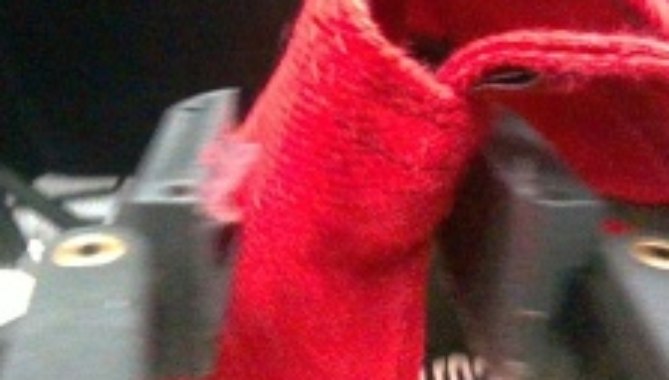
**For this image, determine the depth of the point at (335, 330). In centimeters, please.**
9.7

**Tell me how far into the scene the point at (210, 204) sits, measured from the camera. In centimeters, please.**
8.0

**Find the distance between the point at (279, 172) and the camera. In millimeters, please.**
89

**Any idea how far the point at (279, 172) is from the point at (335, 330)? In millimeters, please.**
25

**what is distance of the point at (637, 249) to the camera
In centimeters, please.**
7.6

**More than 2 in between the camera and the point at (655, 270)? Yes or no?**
Yes.

